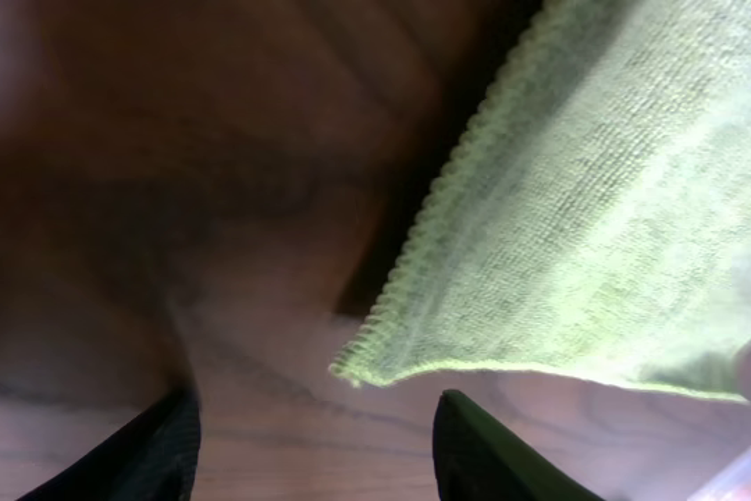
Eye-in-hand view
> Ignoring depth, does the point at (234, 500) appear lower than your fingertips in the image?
Yes.
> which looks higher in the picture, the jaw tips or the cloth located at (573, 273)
In the picture, the cloth located at (573, 273) appears higher than the jaw tips.
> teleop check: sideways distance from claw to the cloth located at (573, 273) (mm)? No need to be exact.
79mm right.
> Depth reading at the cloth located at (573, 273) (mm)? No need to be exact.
Somewhere near 135mm.
